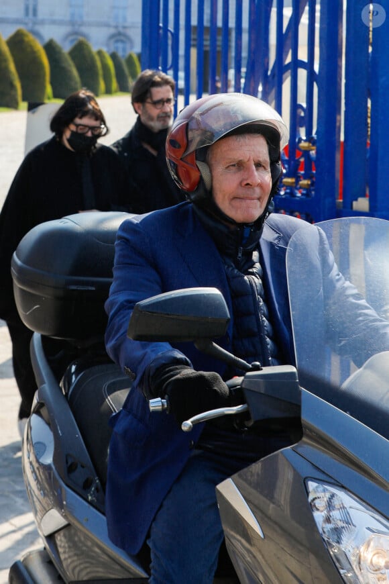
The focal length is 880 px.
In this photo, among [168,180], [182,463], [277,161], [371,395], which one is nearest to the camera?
[371,395]

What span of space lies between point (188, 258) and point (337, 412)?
0.80 metres

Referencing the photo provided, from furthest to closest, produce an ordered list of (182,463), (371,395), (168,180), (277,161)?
(168,180)
(277,161)
(182,463)
(371,395)

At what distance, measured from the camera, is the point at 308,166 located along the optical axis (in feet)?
14.5

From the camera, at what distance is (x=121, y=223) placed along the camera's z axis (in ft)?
7.22

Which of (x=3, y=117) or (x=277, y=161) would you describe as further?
(x=3, y=117)

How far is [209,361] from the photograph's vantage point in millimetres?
1978

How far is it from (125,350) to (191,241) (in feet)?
1.11

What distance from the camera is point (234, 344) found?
201 cm

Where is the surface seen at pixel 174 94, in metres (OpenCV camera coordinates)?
(-0.13, -1.23, 5.45)

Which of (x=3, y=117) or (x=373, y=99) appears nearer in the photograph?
(x=373, y=99)

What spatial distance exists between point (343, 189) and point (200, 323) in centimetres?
278

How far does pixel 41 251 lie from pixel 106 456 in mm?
700

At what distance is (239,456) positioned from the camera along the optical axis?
75.5 inches

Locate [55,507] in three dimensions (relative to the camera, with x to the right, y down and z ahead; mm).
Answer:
(-370, 573, 2330)

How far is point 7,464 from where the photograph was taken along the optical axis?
435 cm

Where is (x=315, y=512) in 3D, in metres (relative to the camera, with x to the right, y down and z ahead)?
(0.18, 0.33, 1.32)

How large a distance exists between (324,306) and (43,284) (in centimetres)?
125

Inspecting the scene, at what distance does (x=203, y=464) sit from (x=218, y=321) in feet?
1.81

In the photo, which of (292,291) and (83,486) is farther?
(83,486)

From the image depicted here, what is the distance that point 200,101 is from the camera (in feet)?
6.96

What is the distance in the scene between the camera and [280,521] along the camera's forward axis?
1392 mm

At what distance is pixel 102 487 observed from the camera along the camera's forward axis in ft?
7.20
